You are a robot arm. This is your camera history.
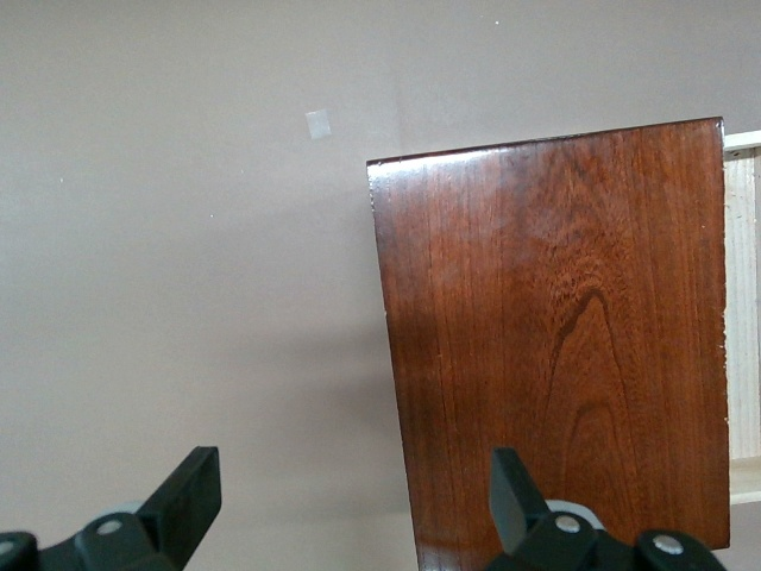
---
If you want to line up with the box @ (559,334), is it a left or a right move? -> right
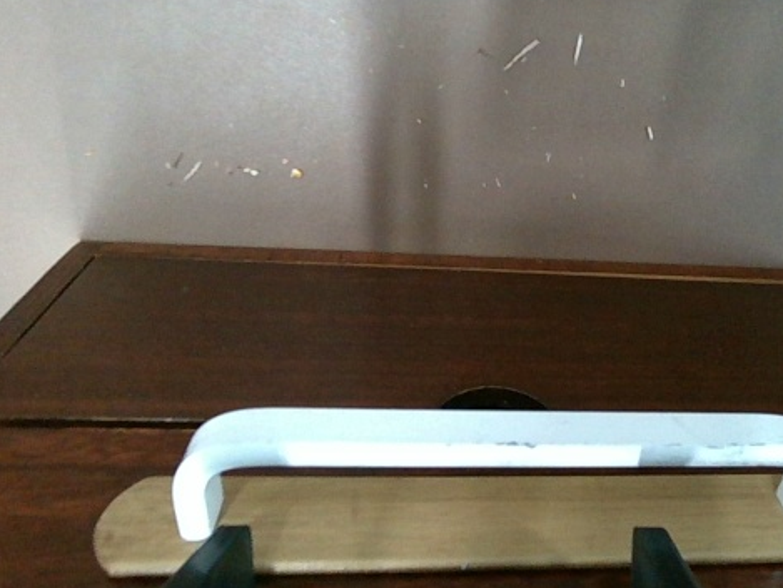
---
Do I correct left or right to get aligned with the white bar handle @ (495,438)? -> right
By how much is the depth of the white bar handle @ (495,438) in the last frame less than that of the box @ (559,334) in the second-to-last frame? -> 7.9 inches
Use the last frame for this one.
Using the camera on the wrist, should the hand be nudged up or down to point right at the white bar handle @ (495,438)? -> up
